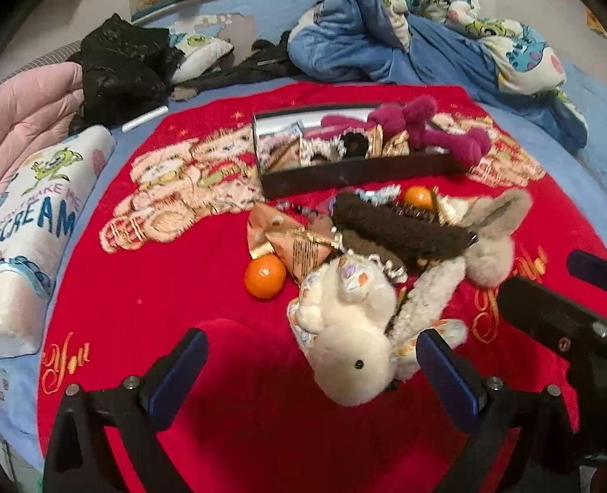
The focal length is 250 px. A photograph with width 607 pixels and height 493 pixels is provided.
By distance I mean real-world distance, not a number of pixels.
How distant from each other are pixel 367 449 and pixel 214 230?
25.0cm

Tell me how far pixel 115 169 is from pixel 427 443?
2.198 feet

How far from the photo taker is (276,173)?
0.874ft

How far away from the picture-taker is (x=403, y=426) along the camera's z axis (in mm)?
132

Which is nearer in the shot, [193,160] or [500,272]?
[500,272]

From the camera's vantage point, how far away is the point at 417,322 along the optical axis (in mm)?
156

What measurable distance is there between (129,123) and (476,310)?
95.4 centimetres

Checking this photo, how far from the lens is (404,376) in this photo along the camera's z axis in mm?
147

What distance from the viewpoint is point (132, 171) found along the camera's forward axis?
37.3 centimetres

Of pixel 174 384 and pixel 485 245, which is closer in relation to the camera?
pixel 174 384

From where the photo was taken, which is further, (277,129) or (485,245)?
(277,129)

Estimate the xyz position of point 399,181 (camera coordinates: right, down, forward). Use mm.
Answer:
(128, -89, 306)

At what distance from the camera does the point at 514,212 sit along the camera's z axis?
0.548 feet

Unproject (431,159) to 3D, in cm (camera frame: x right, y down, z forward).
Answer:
(17.0, -11.8, 28.7)

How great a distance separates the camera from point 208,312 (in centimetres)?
19.7

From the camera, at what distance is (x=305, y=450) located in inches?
5.04

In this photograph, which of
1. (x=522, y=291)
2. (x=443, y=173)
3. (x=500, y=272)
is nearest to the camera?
(x=522, y=291)

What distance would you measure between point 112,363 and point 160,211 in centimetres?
19.9

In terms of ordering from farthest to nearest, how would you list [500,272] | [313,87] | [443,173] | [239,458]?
1. [313,87]
2. [443,173]
3. [500,272]
4. [239,458]

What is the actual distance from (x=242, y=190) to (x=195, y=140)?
22.6cm

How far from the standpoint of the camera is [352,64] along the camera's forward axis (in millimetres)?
606

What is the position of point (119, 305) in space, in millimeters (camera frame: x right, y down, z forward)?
(-192, 58, 199)
